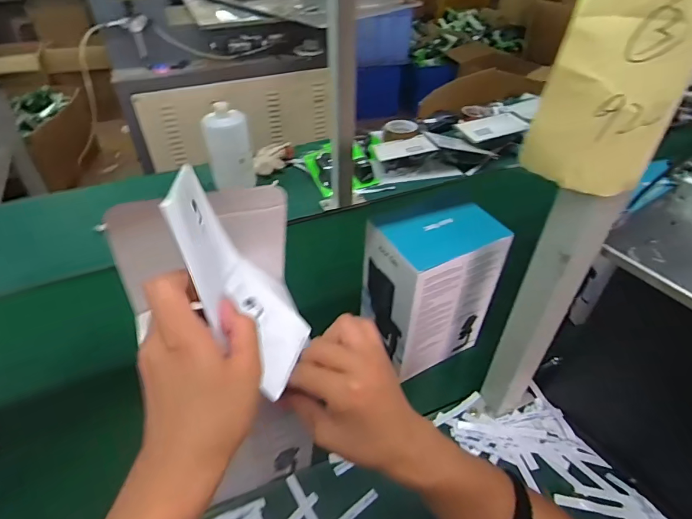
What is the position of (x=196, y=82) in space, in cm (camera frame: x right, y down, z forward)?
(-65.6, -77.8, 187.5)

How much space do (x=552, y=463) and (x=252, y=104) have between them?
1.875 metres

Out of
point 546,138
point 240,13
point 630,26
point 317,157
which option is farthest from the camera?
point 240,13

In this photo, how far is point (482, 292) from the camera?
0.598 metres

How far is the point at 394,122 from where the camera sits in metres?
1.196

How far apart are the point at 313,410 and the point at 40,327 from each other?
32.43 inches

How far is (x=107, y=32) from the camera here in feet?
5.521

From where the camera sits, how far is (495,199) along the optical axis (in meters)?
0.536

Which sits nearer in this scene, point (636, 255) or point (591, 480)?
point (636, 255)

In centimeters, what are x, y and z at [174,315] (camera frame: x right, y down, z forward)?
(-10.7, 3.5, 26.6)

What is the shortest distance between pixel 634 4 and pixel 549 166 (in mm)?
113

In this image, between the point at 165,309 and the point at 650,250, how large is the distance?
1.388ft

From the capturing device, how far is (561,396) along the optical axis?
2.145 ft

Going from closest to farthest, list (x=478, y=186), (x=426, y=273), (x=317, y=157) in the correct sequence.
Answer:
1. (x=426, y=273)
2. (x=478, y=186)
3. (x=317, y=157)

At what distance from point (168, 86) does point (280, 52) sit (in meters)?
0.513

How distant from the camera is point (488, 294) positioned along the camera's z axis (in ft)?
2.000

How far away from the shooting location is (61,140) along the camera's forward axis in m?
2.154

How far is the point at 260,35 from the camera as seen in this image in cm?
190.6

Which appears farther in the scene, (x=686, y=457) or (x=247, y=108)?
(x=247, y=108)

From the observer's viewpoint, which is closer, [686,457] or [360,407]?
[360,407]

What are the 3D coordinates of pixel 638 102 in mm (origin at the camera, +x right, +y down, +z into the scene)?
(198, -106, 289)

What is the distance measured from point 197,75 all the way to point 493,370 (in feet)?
5.999

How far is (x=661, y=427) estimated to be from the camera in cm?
50.5
